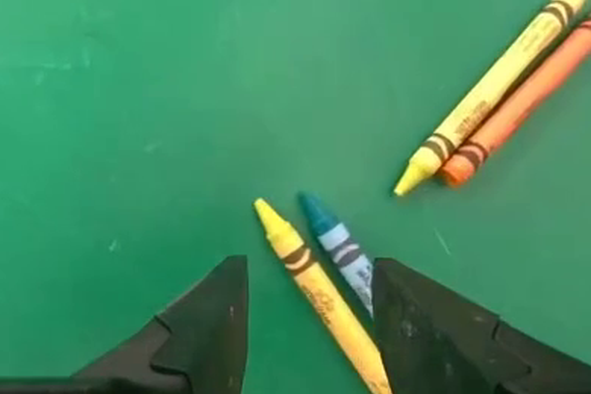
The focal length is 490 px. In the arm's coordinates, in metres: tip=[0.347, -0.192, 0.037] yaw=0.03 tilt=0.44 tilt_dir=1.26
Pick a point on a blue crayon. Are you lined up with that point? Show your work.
Blue crayon: at (329, 231)
Where the gripper would land: (286, 265)
Error right in the picture ≈ 0.013 m
Error up in the picture ≈ 0.010 m
Picture right, in the arm's axes = (cos(yaw), sin(yaw)) = (cos(0.03), sin(0.03)) = (1.000, 0.030)
Picture up, in the arm's axes = (-sin(yaw), cos(yaw)) = (-0.030, 1.000)
Move = error right · picture right + error up · picture up = 0.013 · (1.000, 0.030) + 0.010 · (-0.030, 1.000) = (0.013, 0.010) m
New position = tip + move = (0.347, -0.192) + (0.013, 0.010) = (0.360, -0.182) m
Distance to move = √(0.013² + 0.010²) = 0.016 m
Lined up (within 0.02 m)? 0.016 < 0.02, so yes
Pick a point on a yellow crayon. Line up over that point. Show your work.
Yellow crayon: at (561, 8)
Where the gripper would land: (286, 265)
Error right in the picture ≈ 0.088 m
Error up in the picture ≈ 0.079 m
Picture right, in the arm's axes = (cos(yaw), sin(yaw)) = (cos(0.03), sin(0.03)) = (1.000, 0.030)
Picture up, in the arm's axes = (-sin(yaw), cos(yaw)) = (-0.030, 1.000)
Move = error right · picture right + error up · picture up = 0.088 · (1.000, 0.030) + 0.079 · (-0.030, 1.000) = (0.086, 0.082) m
New position = tip + move = (0.347, -0.192) + (0.086, 0.082) = (0.433, -0.110) m
Distance to move = √(0.086² + 0.082²) = 0.119 m
Lined up already (within 0.02 m)? 0.119 ≥ 0.02, so no
